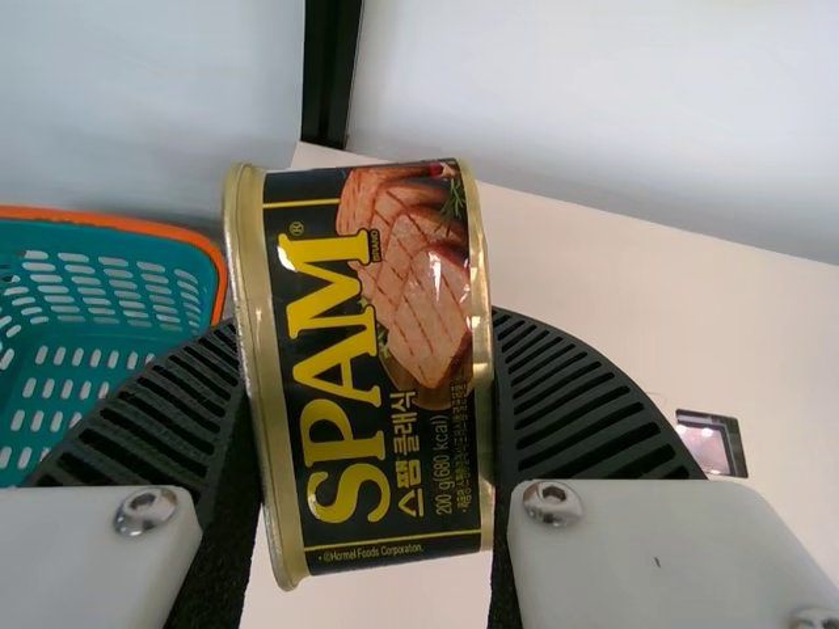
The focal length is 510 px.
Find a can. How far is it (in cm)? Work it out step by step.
Position in the image: (357, 262)
Edge pixels: (345, 168), (399, 561)
Apparent span = sqrt((399 - 345)**2 + (561 - 168)**2) = 397 px
Physical span ~ 7.8 cm
Depth = focal length * physical span / apparent span = 510 * 7.8 / 397 = 10.0 cm
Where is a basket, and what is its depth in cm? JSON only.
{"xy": [102, 294], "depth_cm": 51.8}
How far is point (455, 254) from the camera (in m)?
0.10
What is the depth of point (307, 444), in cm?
9.6
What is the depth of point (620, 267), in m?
0.49
